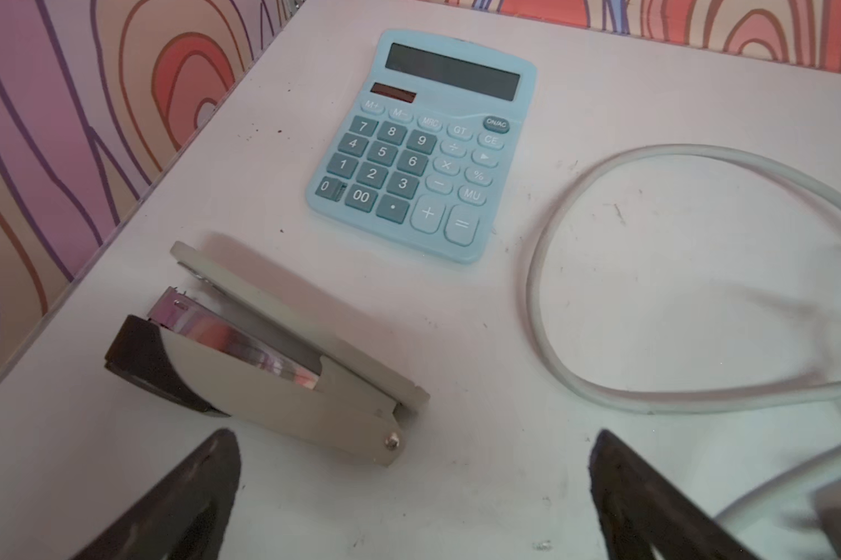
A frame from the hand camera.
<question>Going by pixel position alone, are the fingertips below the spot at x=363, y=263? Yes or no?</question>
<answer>Yes.</answer>
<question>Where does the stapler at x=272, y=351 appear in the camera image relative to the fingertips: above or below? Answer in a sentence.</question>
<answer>In the camera image, the stapler at x=272, y=351 is above the fingertips.</answer>
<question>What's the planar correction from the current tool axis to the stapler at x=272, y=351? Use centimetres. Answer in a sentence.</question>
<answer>You'd move 6.3 centimetres left and 3.3 centimetres down.</answer>
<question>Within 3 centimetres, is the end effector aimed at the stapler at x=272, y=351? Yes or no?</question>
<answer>No</answer>
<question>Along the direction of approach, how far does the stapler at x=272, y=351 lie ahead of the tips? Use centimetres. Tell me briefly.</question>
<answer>Estimated 7.0 centimetres.</answer>
